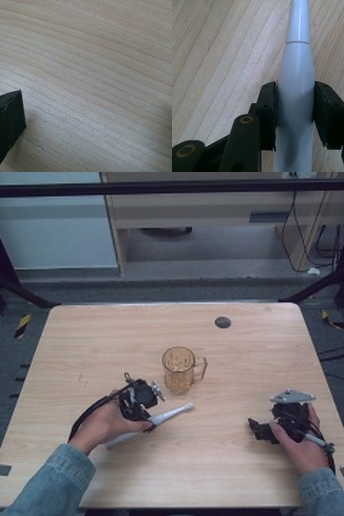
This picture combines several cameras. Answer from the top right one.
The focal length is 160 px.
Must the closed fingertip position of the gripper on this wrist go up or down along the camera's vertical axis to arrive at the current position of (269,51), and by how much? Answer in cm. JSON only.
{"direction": "up", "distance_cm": 3.3}

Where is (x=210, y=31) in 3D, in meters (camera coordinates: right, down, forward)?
(-0.034, -0.039, 0.117)

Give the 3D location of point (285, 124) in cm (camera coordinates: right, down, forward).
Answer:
(1.6, 2.2, 8.7)

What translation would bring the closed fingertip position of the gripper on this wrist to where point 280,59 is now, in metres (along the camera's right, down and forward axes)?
(-0.008, -0.027, 0.000)

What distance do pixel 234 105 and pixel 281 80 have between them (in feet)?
0.146

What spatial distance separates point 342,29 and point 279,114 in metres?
0.077

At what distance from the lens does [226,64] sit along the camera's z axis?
0.116 metres

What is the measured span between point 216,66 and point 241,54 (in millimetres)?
19

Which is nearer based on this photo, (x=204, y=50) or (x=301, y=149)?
(x=301, y=149)

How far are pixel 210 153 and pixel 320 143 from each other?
2.96 inches

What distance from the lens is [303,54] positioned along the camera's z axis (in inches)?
3.28

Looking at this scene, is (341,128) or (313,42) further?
(313,42)

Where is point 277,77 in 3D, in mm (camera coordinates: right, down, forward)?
(13, -6, 108)

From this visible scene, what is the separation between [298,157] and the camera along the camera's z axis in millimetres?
87

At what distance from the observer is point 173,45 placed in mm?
120

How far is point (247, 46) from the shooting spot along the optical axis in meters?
0.114

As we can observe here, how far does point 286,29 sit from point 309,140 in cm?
7.7

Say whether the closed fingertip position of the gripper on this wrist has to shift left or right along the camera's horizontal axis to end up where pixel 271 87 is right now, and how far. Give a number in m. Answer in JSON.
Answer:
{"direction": "left", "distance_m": 0.017}

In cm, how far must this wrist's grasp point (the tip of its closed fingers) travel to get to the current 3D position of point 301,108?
2.7

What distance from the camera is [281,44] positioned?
0.364ft

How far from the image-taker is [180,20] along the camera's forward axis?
11.9 centimetres

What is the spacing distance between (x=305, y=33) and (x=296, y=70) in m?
0.022

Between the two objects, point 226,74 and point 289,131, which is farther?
point 226,74

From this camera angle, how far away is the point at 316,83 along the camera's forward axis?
0.316 feet

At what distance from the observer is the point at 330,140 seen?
2.92 inches
